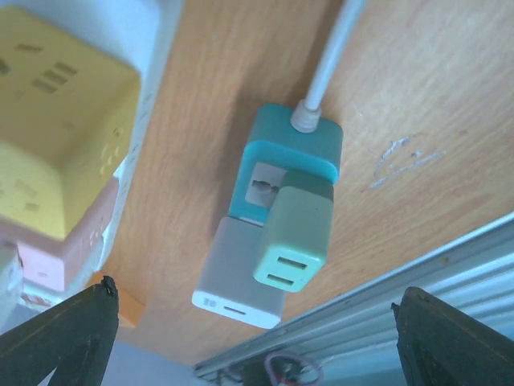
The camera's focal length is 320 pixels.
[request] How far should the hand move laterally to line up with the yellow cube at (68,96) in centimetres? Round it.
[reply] For the yellow cube at (68,96): 7 centimeters left.
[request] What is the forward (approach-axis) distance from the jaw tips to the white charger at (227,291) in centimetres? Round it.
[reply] It's 6 centimeters.
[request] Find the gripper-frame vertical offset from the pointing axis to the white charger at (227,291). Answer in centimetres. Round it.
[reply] In gripper coordinates, the vertical correction needed to align with the white charger at (227,291) is 5 centimeters down.
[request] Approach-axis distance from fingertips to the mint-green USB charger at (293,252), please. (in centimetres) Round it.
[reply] Around 3 centimeters to go.
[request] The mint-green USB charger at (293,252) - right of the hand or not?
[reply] yes
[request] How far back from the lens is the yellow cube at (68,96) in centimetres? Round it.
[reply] The camera is 11 centimeters from the yellow cube at (68,96).
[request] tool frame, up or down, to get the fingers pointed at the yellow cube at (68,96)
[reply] For pointing at the yellow cube at (68,96), the required vertical shift in the gripper's frame is up.
